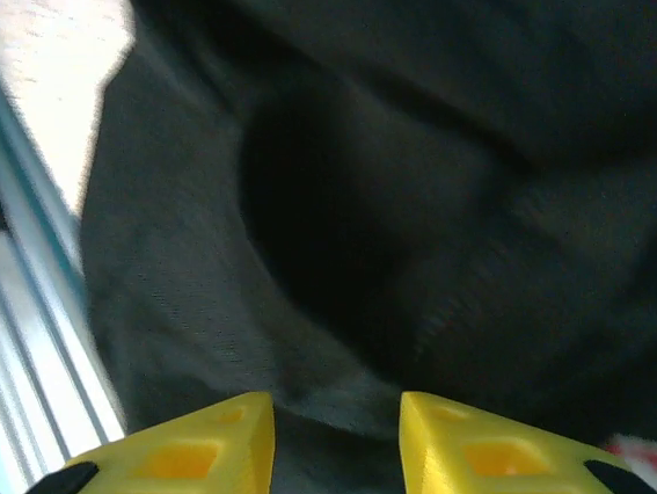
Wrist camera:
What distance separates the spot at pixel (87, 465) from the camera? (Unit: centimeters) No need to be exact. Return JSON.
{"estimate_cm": 6}
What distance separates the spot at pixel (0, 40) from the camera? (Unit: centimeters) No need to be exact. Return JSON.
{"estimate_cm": 32}
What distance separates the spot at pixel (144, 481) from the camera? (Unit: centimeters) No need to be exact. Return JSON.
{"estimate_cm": 6}
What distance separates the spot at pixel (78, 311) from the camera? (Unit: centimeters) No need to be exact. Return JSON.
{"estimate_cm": 26}
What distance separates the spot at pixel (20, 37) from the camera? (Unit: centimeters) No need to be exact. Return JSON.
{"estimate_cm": 31}
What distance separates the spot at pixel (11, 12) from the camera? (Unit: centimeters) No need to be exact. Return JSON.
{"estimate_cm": 32}
